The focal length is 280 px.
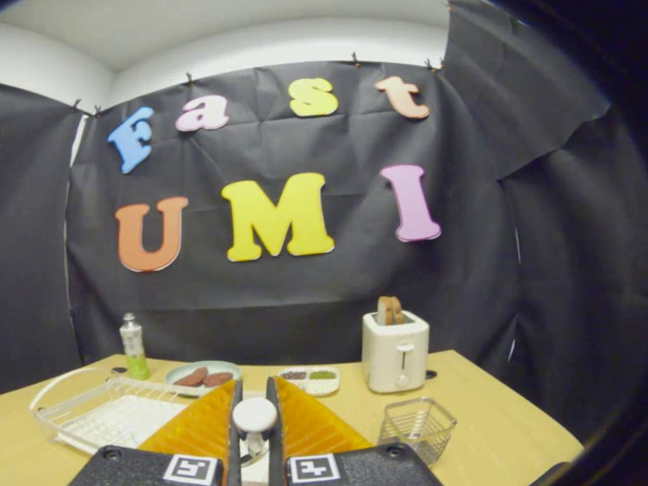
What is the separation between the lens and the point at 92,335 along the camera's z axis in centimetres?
74.6

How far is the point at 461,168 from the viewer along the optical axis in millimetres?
928

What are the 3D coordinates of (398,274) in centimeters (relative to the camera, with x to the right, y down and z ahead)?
(24.2, 10.8, 85.7)

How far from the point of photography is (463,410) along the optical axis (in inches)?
13.81

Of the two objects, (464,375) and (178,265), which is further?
(178,265)

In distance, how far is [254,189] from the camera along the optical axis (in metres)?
0.916

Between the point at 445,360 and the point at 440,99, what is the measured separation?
1.144 m

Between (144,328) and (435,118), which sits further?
(435,118)

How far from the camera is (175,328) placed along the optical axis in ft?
2.640

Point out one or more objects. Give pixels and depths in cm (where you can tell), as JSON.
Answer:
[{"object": "table", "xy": [499, 438]}, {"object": "small divided tray", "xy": [311, 378], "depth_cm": 57.8}, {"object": "green-capped bottle", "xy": [134, 347], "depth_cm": 54.1}, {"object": "spoon", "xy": [255, 418]}, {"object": "small wire basket", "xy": [417, 427]}, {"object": "clear dish rack", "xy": [102, 414]}]

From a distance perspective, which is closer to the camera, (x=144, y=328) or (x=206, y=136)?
(x=144, y=328)

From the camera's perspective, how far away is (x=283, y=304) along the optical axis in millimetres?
834

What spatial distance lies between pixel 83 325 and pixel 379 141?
1.428 m

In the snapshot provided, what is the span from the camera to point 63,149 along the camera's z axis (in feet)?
2.589

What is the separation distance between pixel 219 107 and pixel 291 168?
475 mm

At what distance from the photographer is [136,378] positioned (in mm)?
524

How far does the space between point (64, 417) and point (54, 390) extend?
0.647 ft

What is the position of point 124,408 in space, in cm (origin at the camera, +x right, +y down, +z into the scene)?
(-36.4, 36.4, 33.3)
